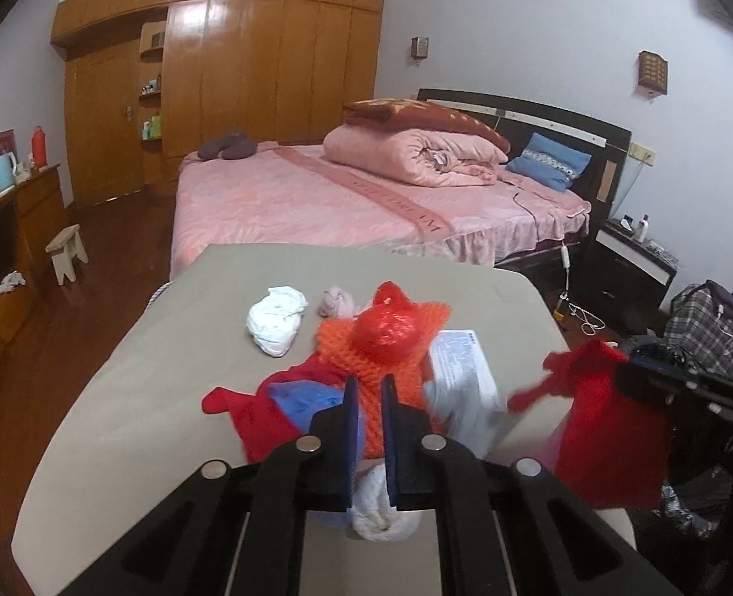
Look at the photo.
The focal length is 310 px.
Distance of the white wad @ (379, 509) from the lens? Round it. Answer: 6 inches.
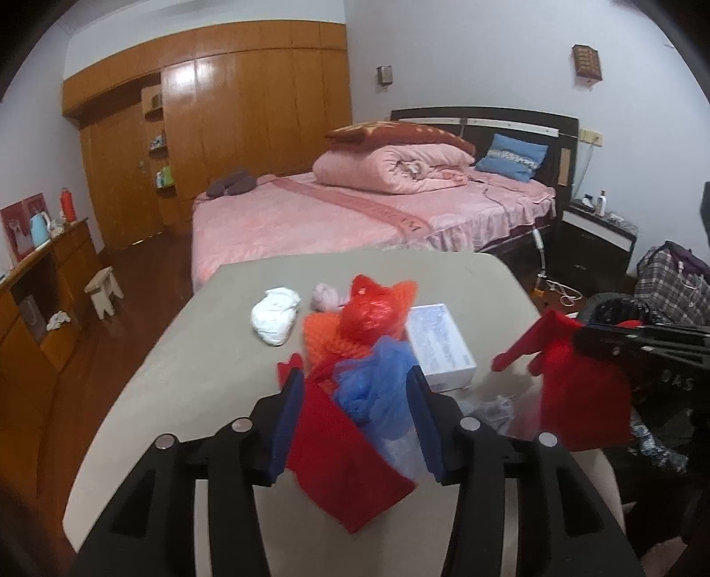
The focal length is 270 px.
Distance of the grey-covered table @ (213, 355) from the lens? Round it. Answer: 12 inches.
